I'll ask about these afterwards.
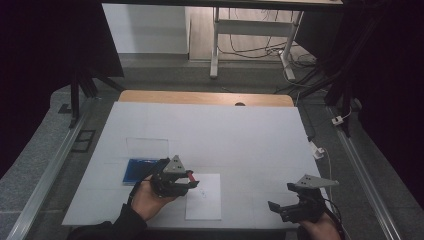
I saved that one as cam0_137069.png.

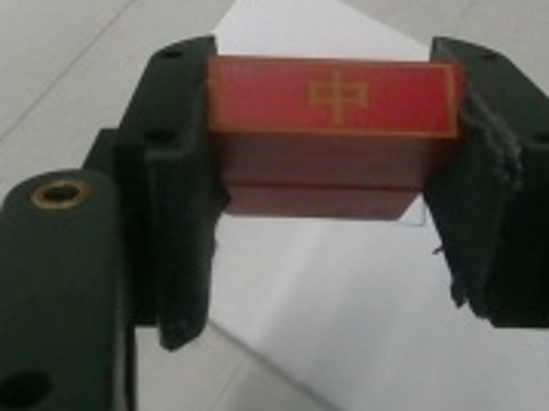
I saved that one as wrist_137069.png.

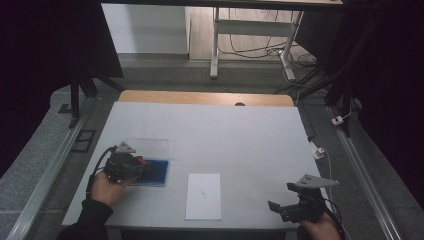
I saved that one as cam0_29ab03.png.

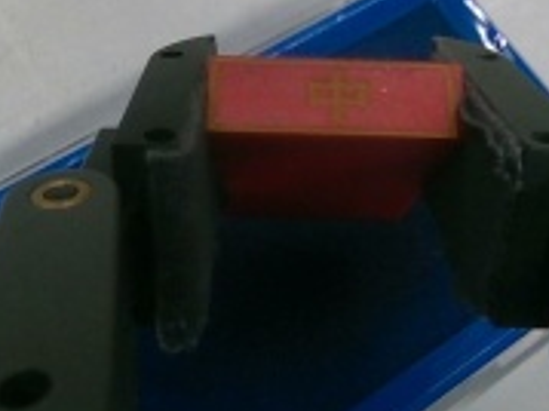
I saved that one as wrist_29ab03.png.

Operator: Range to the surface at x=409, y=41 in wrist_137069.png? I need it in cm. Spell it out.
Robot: Twenty-one centimetres
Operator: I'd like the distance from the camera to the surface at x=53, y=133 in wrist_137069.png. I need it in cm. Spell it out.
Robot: Nineteen centimetres
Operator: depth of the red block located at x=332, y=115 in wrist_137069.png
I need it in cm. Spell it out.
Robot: Ten centimetres
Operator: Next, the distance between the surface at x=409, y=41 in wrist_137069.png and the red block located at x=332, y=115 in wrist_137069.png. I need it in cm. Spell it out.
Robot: Twelve centimetres
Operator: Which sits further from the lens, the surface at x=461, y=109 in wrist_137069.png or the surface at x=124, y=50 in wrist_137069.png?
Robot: The surface at x=124, y=50 in wrist_137069.png
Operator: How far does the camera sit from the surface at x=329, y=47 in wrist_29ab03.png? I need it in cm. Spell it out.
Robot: Fifteen centimetres
